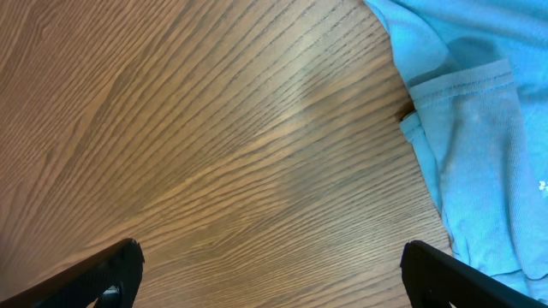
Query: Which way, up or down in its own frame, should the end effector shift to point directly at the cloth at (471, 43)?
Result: The gripper should go up.
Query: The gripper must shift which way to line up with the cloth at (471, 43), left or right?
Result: Right for the cloth at (471, 43).
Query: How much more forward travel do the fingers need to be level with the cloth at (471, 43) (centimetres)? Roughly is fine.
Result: Roughly 12cm ahead of the tips.
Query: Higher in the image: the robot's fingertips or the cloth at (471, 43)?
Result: The cloth at (471, 43) is higher in the image.
